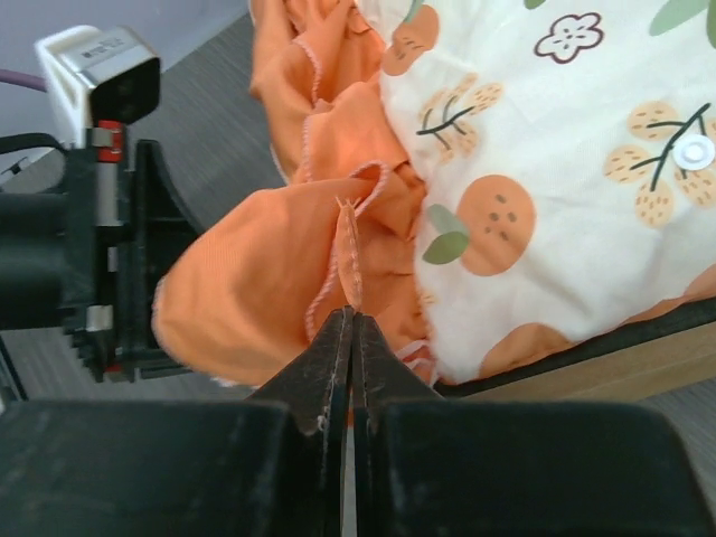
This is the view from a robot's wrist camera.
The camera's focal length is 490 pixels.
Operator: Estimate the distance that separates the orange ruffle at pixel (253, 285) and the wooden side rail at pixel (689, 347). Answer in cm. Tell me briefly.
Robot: About 14.3cm apart.
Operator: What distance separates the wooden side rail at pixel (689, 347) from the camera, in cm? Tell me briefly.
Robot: Close to 15.5cm.
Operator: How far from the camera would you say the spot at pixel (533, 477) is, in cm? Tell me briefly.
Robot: About 3.1cm from the camera.
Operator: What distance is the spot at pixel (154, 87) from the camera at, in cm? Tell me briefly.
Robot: 24.5cm or so.
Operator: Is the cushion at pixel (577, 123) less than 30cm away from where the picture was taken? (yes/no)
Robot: Yes
